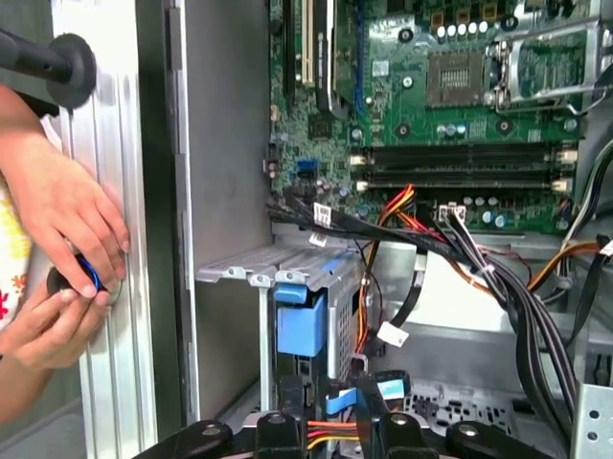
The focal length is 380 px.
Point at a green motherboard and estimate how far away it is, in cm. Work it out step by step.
Location: (397, 93)
Edges: (271, 109), (582, 116)
Size in pixels = sqrt((582 - 271)^2 + (116 - 109)^2) = 311 px
Physical size ≈ 23.9 cm
Distance = focal length * physical size / size in pixels = 380 * 23.9 / 311 = 29.2 cm
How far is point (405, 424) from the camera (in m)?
0.106
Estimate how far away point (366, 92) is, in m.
0.316
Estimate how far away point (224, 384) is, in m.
0.287
